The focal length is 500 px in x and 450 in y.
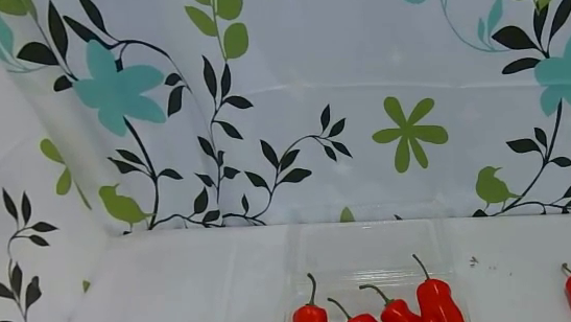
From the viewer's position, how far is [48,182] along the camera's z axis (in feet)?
2.188

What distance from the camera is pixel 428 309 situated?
536 mm

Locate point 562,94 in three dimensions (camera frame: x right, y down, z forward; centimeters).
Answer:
(34.8, -9.6, 58.8)

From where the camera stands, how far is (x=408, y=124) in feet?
2.155

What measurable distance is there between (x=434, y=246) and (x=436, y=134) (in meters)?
0.180

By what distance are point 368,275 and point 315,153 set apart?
200 mm

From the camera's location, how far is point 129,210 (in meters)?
0.788

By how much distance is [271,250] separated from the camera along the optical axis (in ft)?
2.382

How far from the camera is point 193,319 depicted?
0.656 m

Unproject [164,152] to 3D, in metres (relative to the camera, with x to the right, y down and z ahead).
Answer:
(-0.156, -0.012, 0.726)

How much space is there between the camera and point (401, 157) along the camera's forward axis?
2.281 ft

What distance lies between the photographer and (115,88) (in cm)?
66.5

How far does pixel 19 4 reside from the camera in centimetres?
61.5

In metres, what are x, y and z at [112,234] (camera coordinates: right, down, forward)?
(-0.247, 0.122, 0.804)
